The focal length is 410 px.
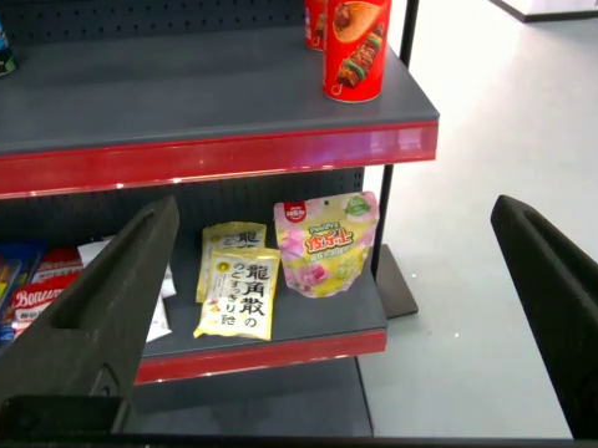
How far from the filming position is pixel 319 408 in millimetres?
1056

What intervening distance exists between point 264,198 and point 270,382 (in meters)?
0.527

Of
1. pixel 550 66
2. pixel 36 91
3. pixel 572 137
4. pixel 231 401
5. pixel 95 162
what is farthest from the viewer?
pixel 550 66

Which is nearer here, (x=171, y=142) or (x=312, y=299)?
(x=171, y=142)

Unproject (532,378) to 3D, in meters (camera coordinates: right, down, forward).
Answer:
(0.702, 0.467, 1.222)

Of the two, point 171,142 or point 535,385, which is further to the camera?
point 535,385

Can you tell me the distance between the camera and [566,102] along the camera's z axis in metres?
2.310

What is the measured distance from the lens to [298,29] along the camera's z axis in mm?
621

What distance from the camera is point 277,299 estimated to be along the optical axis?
78.5cm

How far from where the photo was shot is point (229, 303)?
0.748 metres

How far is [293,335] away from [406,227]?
1057 mm

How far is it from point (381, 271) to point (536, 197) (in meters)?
0.874

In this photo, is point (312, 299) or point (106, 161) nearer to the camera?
point (106, 161)

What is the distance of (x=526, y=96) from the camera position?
2345 millimetres

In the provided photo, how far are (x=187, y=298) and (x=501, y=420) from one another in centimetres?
94.9

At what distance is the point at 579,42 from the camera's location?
2.828m

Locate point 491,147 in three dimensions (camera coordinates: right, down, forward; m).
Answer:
(0.962, -0.383, 2.036)

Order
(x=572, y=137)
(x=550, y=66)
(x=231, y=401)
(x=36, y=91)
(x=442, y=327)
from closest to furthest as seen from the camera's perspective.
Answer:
(x=36, y=91), (x=231, y=401), (x=442, y=327), (x=572, y=137), (x=550, y=66)

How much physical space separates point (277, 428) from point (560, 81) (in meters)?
2.588

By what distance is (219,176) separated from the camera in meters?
0.416

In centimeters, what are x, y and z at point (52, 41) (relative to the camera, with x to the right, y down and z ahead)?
(-36.2, -26.9, 60.2)

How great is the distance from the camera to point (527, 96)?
234.5 cm

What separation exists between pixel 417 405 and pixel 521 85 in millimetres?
2096
